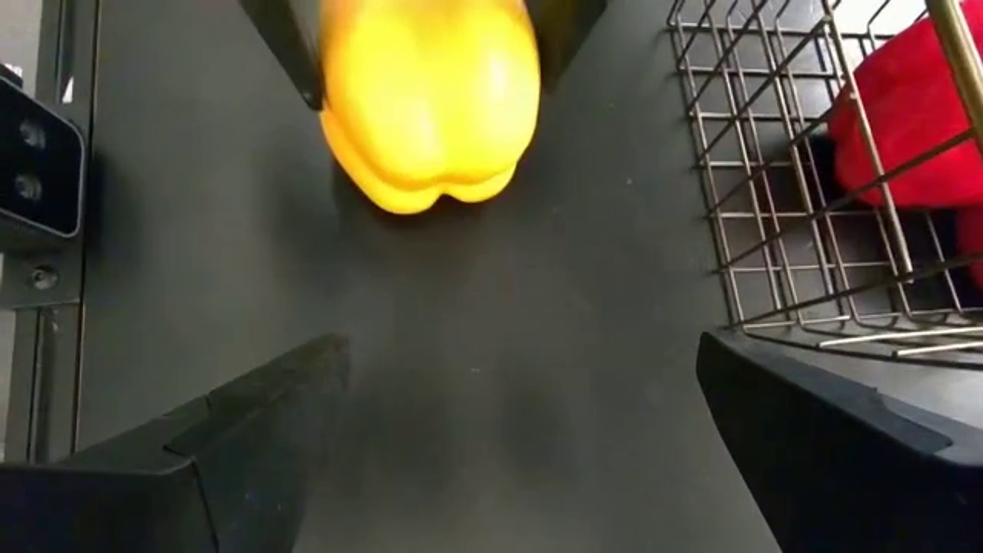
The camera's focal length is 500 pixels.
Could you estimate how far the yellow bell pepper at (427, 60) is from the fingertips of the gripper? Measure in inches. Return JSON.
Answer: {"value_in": 3.8}
